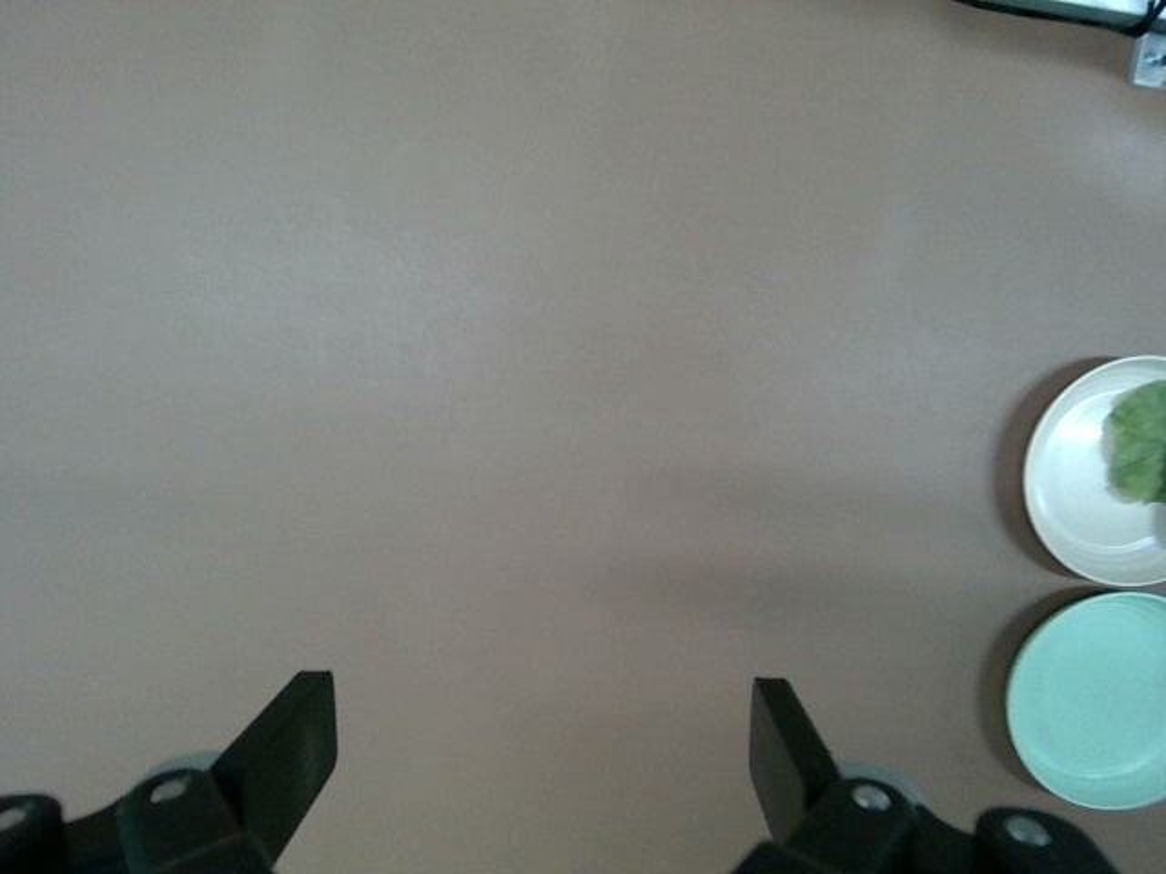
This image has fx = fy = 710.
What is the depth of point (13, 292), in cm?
57.4
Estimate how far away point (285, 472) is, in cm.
59.5
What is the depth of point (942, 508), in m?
0.619
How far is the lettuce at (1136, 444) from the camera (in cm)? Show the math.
Real size ~ 9.7 cm
Edge pixels: (1136, 388), (1136, 499)
Size in pixels = 499 - 388 = 111 px
Distance from the camera = focal length * real size / size in pixels = 710 * 9.7 / 111 = 62.0 cm
